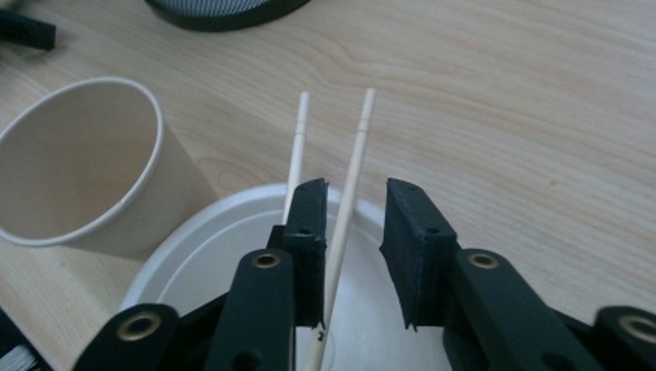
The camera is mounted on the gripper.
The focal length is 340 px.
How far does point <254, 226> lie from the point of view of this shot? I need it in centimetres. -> Around 15 cm.
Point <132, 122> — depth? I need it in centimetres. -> About 16 cm.
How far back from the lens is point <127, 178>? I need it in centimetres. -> About 19 cm.
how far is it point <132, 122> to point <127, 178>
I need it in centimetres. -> Best guess: 4 cm.
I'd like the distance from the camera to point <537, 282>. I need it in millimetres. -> Roughly 164 mm.
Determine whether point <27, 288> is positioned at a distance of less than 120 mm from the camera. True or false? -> False.
